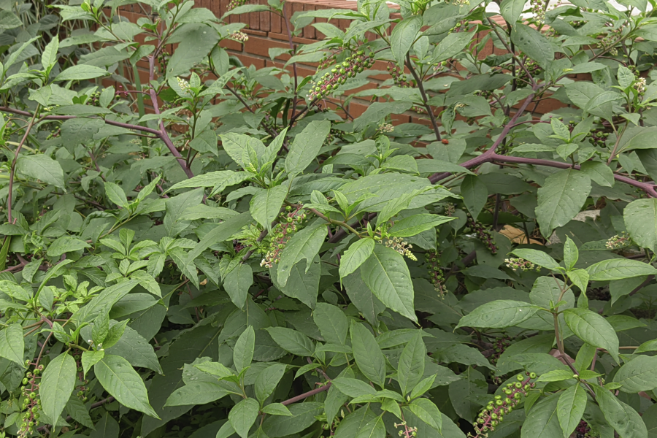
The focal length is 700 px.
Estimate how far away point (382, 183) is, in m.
1.12
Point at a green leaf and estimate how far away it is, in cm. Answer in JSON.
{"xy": [498, 314], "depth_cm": 116.7}
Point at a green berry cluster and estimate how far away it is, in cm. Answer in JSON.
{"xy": [341, 74], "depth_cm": 137.5}
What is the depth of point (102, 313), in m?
1.10
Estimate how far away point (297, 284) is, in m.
1.17
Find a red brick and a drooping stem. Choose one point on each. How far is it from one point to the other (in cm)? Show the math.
Red brick: pixel (262, 46), depth ≈ 313.3 cm
Drooping stem: pixel (15, 160), depth ≈ 145.5 cm
Offset across the image ≈ 74.2 cm
Depth offset = 313.3 - 145.5 = 167.8 cm
Straight-line distance = √(offset across the image² + depth offset²) = √(74.2² + 167.8²) = 183.5 cm
